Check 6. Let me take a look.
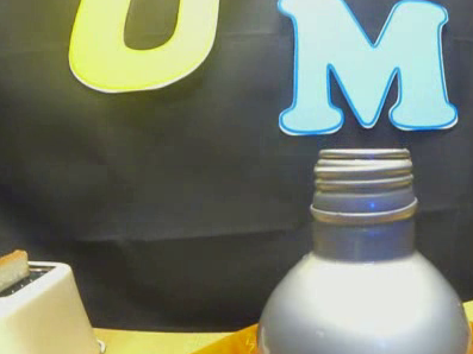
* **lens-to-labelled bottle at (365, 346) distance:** 8.0 cm
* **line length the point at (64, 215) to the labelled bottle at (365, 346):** 62.4 cm
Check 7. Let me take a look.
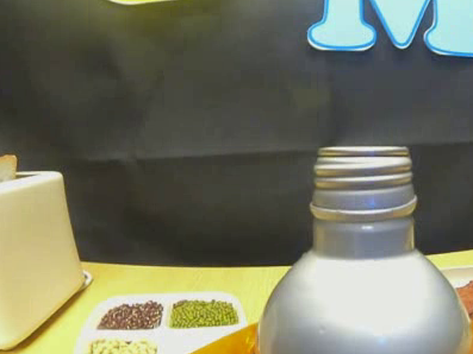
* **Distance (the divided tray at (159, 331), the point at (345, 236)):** 28.3 cm
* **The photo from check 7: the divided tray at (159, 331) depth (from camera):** 31.8 cm
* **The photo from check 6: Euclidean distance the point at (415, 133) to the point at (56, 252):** 65.5 cm
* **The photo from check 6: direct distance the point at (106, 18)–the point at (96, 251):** 44.1 cm
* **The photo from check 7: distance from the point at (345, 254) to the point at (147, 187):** 49.2 cm
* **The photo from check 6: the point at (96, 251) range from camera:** 60.9 cm
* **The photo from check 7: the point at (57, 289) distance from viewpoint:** 37.0 cm
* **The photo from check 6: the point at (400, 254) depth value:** 9.1 cm
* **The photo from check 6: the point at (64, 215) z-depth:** 61.2 cm
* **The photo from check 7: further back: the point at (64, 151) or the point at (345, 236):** the point at (64, 151)
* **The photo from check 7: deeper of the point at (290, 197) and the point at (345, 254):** the point at (290, 197)
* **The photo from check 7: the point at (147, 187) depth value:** 56.0 cm
